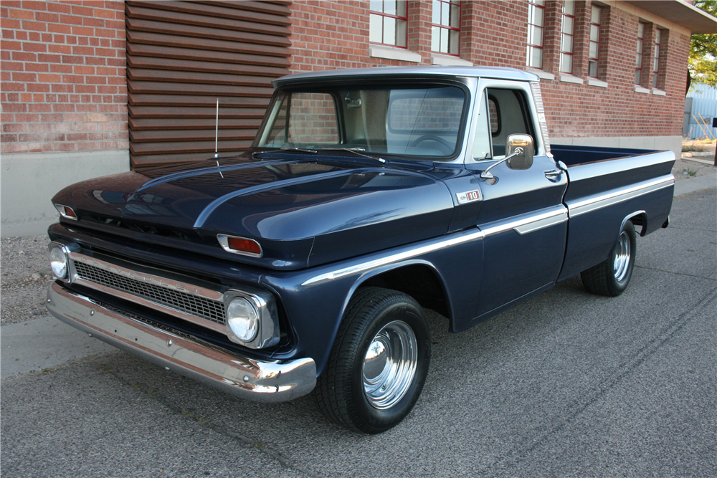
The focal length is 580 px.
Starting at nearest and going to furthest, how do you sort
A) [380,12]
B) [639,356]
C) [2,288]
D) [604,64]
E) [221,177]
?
[221,177] → [639,356] → [2,288] → [380,12] → [604,64]

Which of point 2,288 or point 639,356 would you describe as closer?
point 639,356

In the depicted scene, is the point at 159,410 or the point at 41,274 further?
the point at 41,274

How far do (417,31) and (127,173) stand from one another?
6.91 meters

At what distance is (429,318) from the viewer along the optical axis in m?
4.56

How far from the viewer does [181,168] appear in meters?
3.32

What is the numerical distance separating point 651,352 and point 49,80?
5.62m

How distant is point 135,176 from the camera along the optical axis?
3152 mm

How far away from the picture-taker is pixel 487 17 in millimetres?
10562

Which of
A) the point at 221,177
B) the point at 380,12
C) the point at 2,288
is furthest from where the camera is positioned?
the point at 380,12

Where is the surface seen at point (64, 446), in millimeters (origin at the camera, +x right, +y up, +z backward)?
(-1351, -953, -2678)

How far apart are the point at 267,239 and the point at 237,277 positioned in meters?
0.23

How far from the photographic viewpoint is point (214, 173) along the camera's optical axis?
3.07 metres

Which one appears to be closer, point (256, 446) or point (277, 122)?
point (256, 446)

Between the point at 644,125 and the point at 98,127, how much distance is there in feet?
52.0

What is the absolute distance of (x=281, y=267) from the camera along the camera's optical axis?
91.2 inches

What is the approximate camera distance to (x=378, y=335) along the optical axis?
2.84 meters

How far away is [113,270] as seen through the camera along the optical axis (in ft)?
9.23

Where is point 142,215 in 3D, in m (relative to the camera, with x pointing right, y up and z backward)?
(-0.97, 0.11, -2.61)

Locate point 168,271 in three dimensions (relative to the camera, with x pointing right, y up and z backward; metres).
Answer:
(-0.85, -0.14, -2.60)

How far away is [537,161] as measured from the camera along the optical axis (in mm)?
3836

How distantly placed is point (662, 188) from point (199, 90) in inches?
198

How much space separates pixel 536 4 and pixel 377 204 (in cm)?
1156
